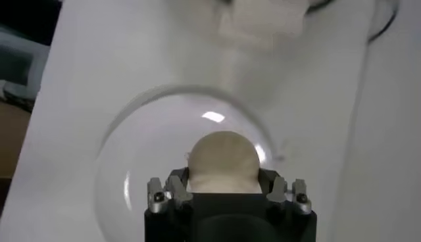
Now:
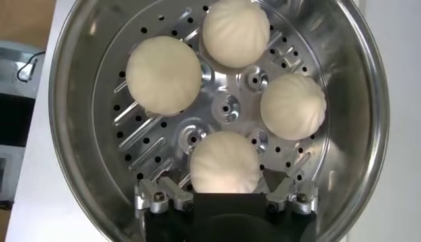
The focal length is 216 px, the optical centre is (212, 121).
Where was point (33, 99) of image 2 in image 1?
[60, 2]
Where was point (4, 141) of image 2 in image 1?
[33, 36]
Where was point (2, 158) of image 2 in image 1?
[29, 52]
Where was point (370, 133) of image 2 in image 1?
out of view
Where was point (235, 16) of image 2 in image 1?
out of view
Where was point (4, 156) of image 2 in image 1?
[32, 54]
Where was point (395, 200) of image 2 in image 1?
[406, 94]
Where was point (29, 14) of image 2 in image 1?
out of view
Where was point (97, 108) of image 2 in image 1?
out of view
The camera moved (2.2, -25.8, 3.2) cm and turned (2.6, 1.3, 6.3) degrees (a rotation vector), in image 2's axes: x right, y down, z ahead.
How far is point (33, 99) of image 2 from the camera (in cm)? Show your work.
Match in image 1: (60, 2)
Lens distortion: small
With the camera's turn undone = (60, 2) rotated by (-2.6, -1.3, -6.3) degrees = (44, 30)
Shift in y = 30 - 99 = -69 px
Pixels from centre = 30 - 121 = -91 px
Depth = (focal length * move down - pixels from centre * move ahead) / shift = (216 * (-25.8) - (-91) * 3.2) / (-69) = (-5572.8 - (-291.2)) / (-69) = -5281.6 / (-69) = 76.5 cm
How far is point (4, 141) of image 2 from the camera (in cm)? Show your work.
Match in image 1: (33, 36)
Lens distortion: small
With the camera's turn undone = (33, 36) rotated by (-2.6, -1.3, -6.3) degrees = (19, 66)
Shift in y = 66 - 141 = -75 px
Pixels from centre = 66 - 121 = -55 px
Depth = (focal length * move down - pixels from centre * move ahead) / shift = (216 * (-25.8) - (-55) * 3.2) / (-75) = (-5572.8 - (-176)) / (-75) = -5396.8 / (-75) = 72.0 cm
